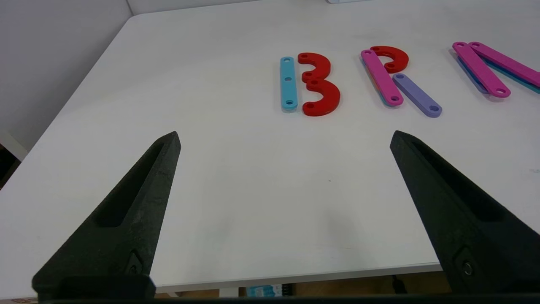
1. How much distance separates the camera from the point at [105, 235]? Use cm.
7.1 cm
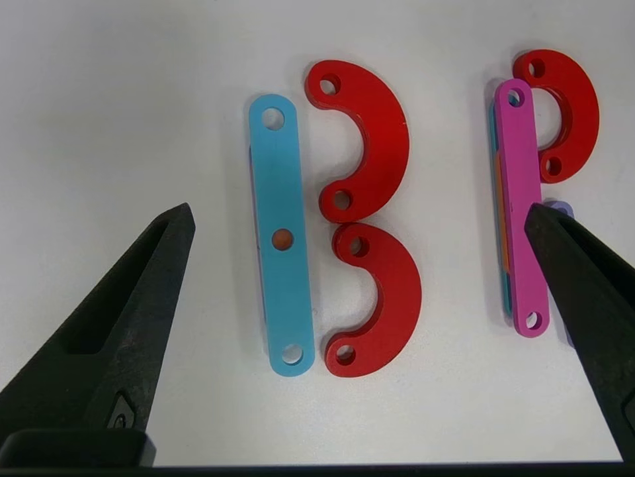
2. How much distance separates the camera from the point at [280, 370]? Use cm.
18.6 cm
